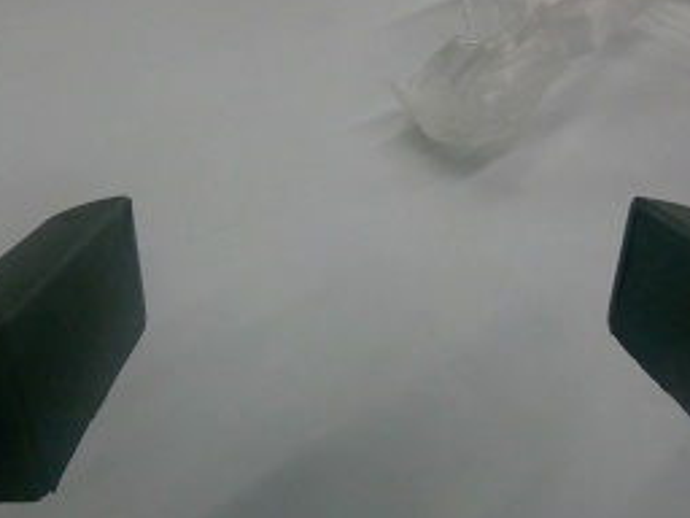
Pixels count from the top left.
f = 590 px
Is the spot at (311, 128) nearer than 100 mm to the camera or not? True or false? false
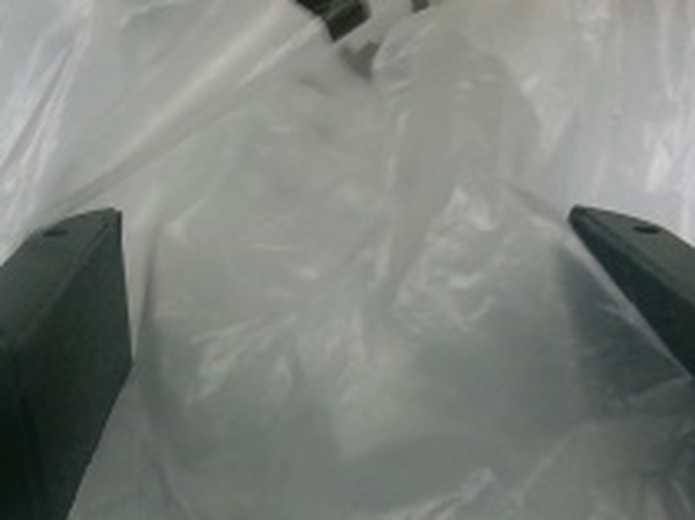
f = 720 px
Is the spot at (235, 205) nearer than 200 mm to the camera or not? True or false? true
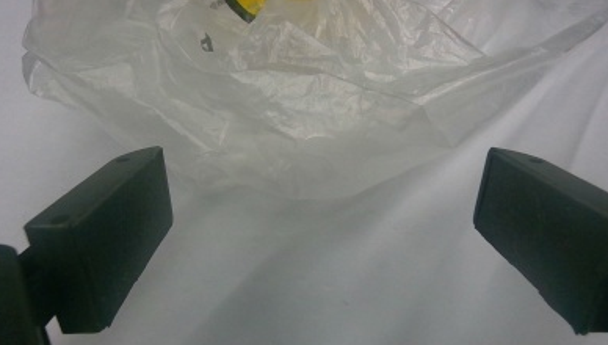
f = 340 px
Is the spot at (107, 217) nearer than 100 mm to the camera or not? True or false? true
